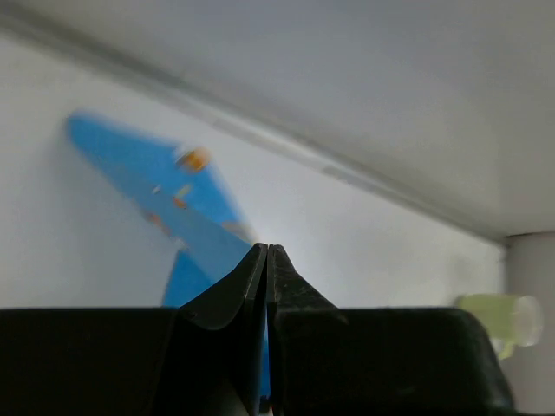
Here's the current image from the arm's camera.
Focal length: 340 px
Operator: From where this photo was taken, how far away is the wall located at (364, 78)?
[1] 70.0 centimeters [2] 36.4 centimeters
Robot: [2] 36.4 centimeters
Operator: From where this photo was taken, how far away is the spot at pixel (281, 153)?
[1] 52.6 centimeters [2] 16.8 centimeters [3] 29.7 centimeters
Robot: [1] 52.6 centimeters
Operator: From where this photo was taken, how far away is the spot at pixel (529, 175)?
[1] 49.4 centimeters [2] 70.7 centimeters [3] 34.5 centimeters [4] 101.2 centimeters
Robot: [1] 49.4 centimeters
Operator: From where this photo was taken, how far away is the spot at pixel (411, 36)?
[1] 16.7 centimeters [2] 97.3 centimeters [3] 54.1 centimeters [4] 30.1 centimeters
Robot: [4] 30.1 centimeters
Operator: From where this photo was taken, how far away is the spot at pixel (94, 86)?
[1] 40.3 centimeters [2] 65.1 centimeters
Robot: [1] 40.3 centimeters
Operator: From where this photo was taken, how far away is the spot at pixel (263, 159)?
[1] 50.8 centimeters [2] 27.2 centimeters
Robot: [1] 50.8 centimeters
